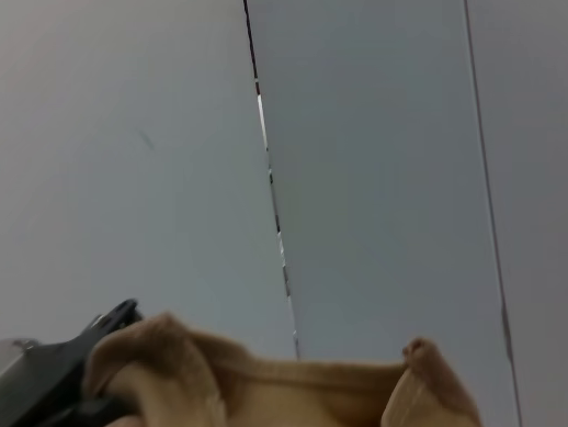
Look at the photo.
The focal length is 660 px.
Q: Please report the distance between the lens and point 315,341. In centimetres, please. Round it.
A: 89 cm or so.
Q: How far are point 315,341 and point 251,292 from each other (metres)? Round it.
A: Just about 0.11 m.
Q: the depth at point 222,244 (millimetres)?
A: It's 894 mm away.
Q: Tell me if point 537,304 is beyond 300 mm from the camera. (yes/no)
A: yes
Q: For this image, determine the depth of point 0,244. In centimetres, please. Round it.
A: It's 77 cm away.
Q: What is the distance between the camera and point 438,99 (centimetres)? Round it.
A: About 62 cm.
